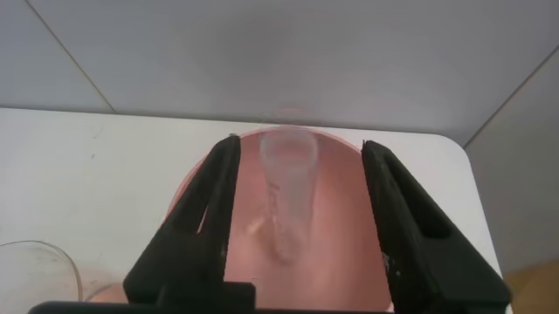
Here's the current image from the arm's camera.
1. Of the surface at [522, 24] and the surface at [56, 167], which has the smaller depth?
surface at [522, 24]
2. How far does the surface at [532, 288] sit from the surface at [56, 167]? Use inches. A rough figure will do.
47
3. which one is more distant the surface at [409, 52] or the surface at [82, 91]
surface at [82, 91]
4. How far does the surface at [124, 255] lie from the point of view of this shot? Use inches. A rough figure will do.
9
